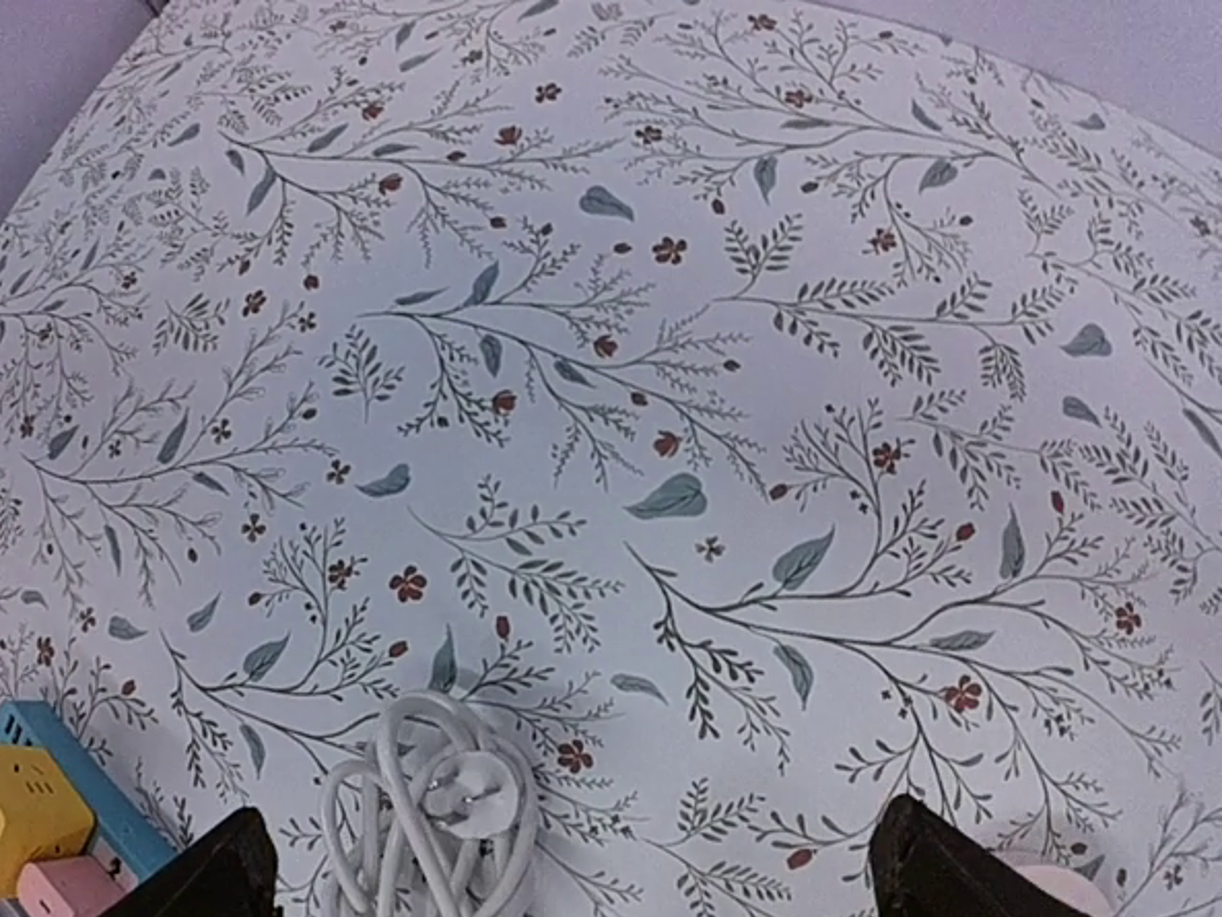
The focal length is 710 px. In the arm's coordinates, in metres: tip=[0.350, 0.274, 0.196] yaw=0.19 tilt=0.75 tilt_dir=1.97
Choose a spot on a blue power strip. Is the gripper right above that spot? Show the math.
Blue power strip: at (97, 792)
Where the gripper would land: (660, 753)
Gap right in the image: about -0.287 m
Gap up in the image: about -0.040 m
Image right, in the arm's axes = (cos(yaw), sin(yaw)) = (cos(0.19), sin(0.19)) = (0.982, 0.189)
Image up, in the arm's axes = (-sin(yaw), cos(yaw)) = (-0.189, 0.982)
Move = gap right * image right + gap up * image up = -0.287 * (0.982, 0.189) + (-0.040) * (-0.189, 0.982) = (-0.274, -0.094) m
Goal = tip + move = (0.350, 0.274) + (-0.274, -0.094) = (0.076, 0.180) m
Length of the move = sqrt((-0.274)^2 + (-0.094)^2) = 0.290 m
Lined up (within 0.02 m)? 0.290 >= 0.02, so no
